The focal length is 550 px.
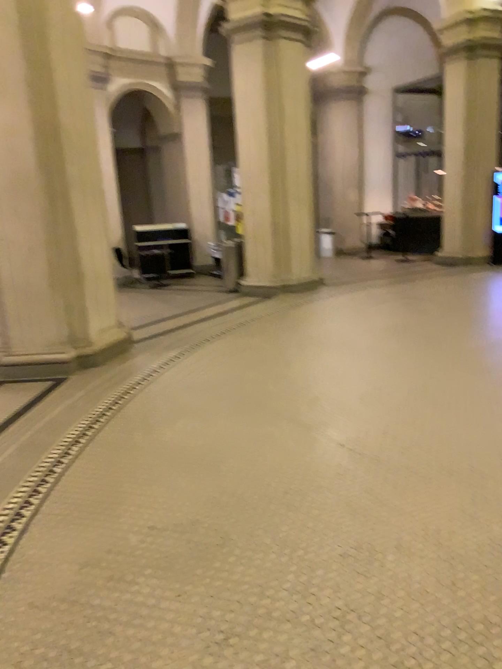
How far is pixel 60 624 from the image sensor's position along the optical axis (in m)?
2.10

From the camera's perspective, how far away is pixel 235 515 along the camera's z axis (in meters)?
2.75

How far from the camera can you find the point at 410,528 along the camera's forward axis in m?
2.54

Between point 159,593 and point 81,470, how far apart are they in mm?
1287

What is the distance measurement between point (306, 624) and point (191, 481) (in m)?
1.21

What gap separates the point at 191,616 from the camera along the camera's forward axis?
210 cm

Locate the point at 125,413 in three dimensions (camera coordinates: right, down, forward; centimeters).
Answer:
(-93, 64, 415)

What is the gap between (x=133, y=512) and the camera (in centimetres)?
283

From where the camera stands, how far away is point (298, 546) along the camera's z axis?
246 cm

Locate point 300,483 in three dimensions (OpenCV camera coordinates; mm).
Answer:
(275, 847, 3004)

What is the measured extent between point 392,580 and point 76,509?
5.32 ft

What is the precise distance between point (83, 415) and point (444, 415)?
2.60 meters

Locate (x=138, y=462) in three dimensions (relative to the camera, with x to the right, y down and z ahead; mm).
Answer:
(-675, 822, 3365)

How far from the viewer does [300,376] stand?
459 cm

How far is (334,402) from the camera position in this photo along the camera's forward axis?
4086 millimetres

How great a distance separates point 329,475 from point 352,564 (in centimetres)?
76

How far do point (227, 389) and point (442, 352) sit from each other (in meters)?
1.93

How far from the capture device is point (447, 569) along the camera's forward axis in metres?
2.25
